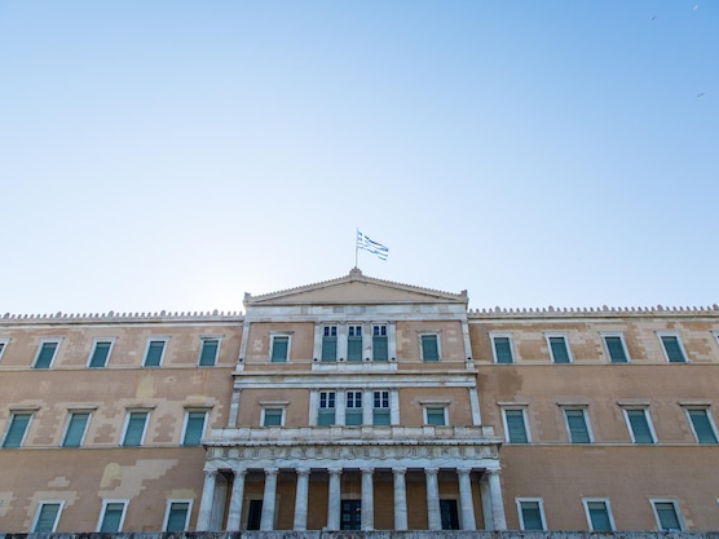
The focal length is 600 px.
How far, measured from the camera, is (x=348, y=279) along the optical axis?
35250 mm

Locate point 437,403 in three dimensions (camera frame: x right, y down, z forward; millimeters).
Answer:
(4033, 6944, 30716)

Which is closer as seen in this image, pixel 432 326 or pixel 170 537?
pixel 170 537

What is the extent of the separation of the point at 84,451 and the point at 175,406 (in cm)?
480

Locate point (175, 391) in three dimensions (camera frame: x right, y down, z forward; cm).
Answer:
(-995, 657, 3215)

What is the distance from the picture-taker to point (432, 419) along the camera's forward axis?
30372 mm

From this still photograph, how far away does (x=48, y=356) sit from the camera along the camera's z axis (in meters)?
34.0

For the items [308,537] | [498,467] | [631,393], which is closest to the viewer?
[308,537]

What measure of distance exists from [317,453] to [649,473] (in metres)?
16.1

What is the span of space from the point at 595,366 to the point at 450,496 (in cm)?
1115

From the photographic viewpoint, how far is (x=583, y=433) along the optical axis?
3028 cm

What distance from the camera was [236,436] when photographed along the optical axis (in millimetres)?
27450

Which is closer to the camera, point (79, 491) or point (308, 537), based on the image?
point (308, 537)

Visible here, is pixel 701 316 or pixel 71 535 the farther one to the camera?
pixel 701 316

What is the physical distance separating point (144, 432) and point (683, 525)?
26441mm

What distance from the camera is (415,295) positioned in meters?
34.8

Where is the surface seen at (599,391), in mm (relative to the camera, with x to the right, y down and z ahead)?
(12731, 6463, 31623)

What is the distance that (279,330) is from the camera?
33.8 m

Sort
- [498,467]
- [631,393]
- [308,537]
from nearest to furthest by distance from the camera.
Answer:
[308,537]
[498,467]
[631,393]

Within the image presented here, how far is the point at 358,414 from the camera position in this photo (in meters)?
30.5

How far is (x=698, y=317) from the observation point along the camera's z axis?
34156 mm

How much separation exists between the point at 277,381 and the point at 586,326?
58.2 ft

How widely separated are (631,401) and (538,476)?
22.2ft
